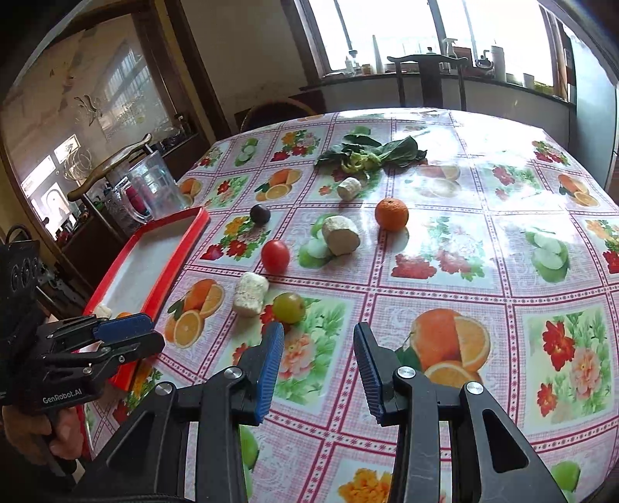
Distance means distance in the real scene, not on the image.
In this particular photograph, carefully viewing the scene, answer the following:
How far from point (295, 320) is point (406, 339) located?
0.290ft

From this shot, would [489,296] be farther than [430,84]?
No

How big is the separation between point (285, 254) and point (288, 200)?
13.6cm

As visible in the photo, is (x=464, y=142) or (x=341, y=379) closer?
(x=341, y=379)

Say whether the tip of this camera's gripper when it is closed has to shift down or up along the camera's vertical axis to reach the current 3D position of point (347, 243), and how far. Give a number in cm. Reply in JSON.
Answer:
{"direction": "up", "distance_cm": 5.9}

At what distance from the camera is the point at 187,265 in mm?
302

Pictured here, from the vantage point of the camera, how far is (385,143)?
13.49 inches

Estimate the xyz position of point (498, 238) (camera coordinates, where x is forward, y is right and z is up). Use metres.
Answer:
(0.193, 0.189, 0.029)

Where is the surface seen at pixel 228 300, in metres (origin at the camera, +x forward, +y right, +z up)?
(0.235, -0.090, -0.035)

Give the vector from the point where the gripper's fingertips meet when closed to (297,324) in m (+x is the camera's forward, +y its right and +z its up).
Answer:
(0.067, -0.016, -0.012)

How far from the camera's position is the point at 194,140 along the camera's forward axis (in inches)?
52.62

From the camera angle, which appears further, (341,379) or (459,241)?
(459,241)

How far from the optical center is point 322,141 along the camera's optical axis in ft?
1.349

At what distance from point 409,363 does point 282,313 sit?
0.105 m

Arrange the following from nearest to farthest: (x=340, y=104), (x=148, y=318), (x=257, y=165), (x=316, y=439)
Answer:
(x=316, y=439) < (x=148, y=318) < (x=257, y=165) < (x=340, y=104)

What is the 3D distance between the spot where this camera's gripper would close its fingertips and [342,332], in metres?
0.058

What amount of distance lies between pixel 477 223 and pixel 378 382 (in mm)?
226

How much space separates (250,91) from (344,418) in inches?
78.53

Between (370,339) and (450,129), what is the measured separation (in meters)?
0.425

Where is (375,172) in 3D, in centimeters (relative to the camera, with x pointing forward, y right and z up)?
(32.2, 8.9, 13.7)

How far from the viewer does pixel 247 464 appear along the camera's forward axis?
0.121 m

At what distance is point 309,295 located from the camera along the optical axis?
8.43 inches

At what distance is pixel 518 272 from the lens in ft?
0.525

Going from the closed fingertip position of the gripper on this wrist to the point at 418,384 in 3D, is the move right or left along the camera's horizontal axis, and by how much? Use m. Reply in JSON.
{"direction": "right", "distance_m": 0.035}

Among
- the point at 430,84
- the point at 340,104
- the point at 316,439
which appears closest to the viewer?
the point at 316,439

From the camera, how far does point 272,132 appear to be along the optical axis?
1.554 feet

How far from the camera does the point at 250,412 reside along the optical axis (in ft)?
0.209
